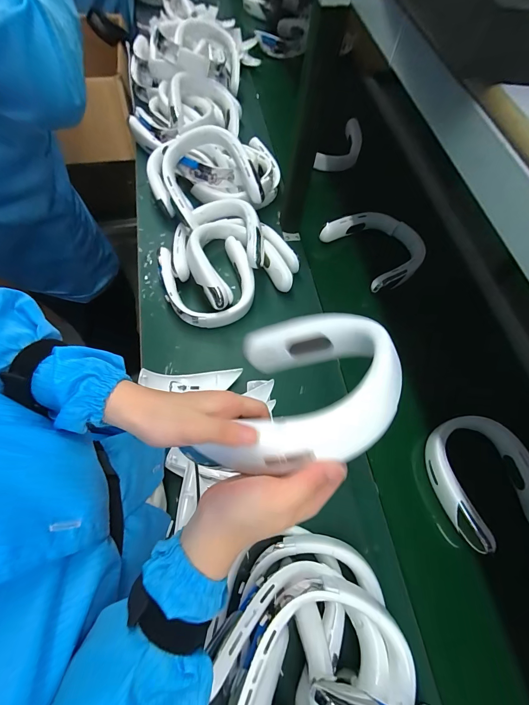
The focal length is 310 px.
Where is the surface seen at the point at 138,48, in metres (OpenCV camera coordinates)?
(-0.366, -0.883, 0.913)

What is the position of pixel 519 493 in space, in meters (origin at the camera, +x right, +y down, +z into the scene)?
(0.451, 0.250, 0.553)

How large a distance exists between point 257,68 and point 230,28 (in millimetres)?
139

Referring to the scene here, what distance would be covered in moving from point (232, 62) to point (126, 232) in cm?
95.5

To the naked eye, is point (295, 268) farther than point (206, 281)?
Yes

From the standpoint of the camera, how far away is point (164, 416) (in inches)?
9.58

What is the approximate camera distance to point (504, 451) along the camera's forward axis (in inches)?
22.62

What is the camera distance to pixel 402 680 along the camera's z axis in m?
0.356

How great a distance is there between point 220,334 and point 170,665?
1.671 ft

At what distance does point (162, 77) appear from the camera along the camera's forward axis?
894 mm

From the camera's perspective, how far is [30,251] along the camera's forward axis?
68.2 centimetres

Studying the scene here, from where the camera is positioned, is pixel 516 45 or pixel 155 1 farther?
pixel 155 1

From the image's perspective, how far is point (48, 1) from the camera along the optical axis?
1.268ft

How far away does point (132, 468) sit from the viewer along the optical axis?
36.9 cm

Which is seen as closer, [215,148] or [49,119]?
[49,119]

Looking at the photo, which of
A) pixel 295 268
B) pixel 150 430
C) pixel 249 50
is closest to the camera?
pixel 150 430

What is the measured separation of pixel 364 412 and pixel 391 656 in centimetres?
35.2

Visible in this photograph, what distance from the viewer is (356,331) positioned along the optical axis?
1.059 ft

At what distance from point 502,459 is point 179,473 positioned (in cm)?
58.7

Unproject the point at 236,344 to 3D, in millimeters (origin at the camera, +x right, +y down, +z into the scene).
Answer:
(-55, -15, 617)

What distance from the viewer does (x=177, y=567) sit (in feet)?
0.691

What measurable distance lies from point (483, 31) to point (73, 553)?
19.50 inches

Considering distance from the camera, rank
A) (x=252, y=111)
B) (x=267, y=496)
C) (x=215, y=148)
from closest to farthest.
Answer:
(x=267, y=496), (x=215, y=148), (x=252, y=111)
